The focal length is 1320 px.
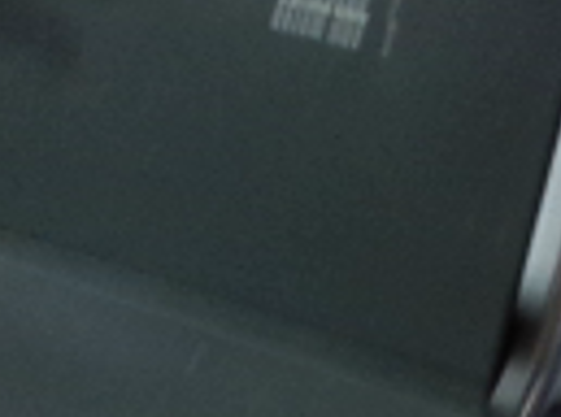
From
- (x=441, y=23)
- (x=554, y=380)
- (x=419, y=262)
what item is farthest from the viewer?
(x=554, y=380)

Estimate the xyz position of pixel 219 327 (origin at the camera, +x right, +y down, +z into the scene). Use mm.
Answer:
(-11, 22, 248)

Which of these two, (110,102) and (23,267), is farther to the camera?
(23,267)

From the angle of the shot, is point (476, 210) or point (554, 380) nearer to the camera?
point (476, 210)

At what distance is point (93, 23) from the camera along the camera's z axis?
0.729ft

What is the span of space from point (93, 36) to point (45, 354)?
7.6 cm

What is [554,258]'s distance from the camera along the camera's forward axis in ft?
0.704

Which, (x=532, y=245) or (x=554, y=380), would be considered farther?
(x=554, y=380)

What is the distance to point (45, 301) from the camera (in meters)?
0.261

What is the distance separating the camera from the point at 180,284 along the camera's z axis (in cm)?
24.6

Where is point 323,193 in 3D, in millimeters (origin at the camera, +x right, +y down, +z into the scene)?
(7, -3, 224)

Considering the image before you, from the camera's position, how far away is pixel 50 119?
9.33 inches

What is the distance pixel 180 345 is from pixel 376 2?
85 millimetres

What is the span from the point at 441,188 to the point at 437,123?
0.012 metres

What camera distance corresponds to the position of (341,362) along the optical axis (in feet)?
0.793

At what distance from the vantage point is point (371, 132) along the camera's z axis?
214 mm

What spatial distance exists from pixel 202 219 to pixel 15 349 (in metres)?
0.060

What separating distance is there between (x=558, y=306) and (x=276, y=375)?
0.176 ft

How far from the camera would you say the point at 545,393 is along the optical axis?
251mm

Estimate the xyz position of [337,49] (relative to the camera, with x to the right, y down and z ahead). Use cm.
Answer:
(0.9, -2.5, 20.8)

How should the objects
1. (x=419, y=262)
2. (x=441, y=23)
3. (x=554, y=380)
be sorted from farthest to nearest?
1. (x=554, y=380)
2. (x=419, y=262)
3. (x=441, y=23)

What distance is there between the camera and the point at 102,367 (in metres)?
0.265
